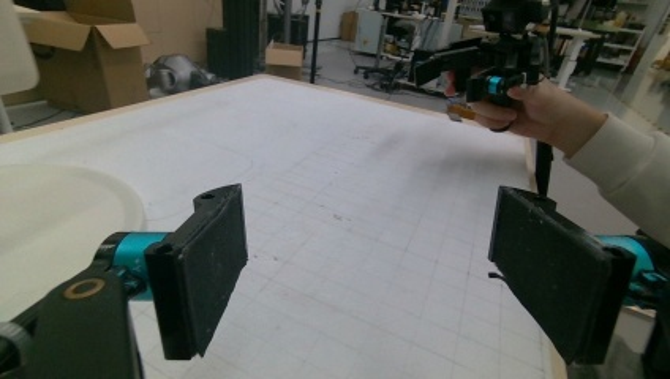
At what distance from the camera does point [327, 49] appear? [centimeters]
486.3 centimeters
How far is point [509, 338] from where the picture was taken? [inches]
8.1 inches
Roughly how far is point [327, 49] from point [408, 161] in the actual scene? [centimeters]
486.0 centimeters
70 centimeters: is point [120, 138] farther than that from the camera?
no
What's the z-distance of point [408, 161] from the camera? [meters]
0.417 meters
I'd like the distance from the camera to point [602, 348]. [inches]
2.7 inches
